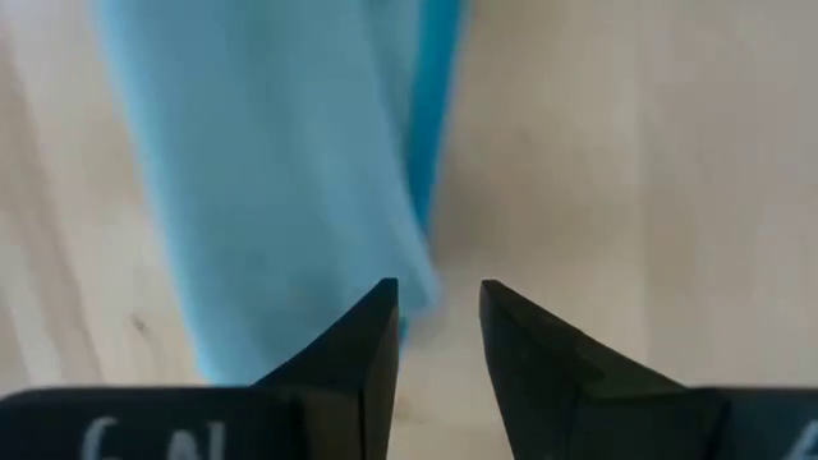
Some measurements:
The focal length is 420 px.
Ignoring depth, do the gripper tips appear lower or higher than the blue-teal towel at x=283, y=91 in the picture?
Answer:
lower
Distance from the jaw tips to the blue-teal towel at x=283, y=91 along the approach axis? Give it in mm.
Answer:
about 59 millimeters
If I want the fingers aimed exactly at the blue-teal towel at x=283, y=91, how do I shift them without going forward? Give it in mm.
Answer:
left: 55 millimeters, up: 51 millimeters
